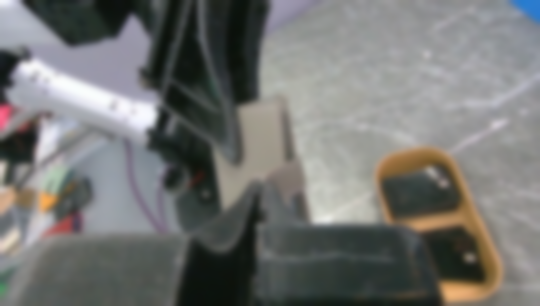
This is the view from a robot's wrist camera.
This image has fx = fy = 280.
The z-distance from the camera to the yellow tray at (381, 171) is 40.2 cm.
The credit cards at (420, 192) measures 6.1 cm across.
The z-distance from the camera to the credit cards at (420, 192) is 37.5 cm.
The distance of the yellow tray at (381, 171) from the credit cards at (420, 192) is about 5.8 cm.
